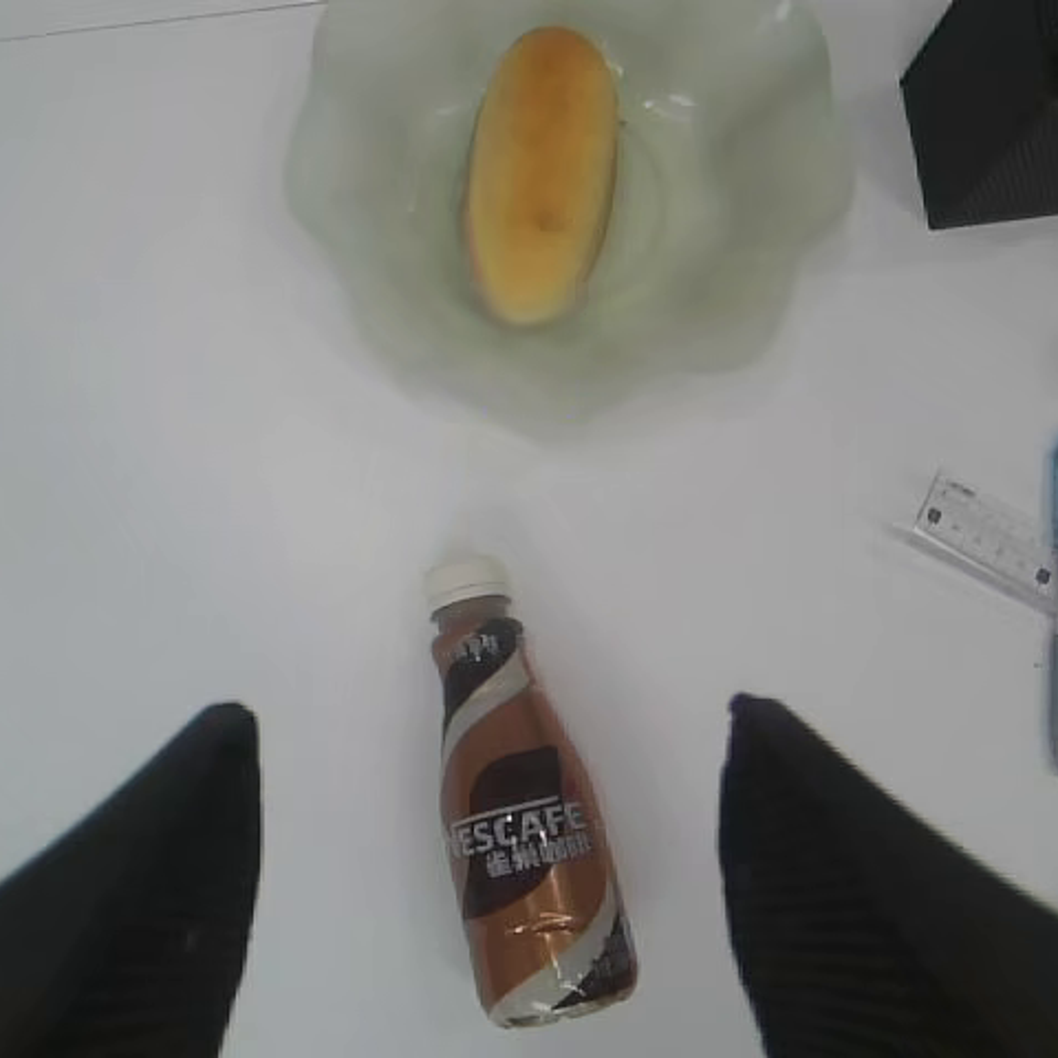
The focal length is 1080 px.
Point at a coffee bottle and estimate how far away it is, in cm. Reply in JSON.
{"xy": [514, 799], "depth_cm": 38.1}
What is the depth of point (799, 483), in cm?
45.4
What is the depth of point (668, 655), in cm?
44.3
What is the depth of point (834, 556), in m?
0.45
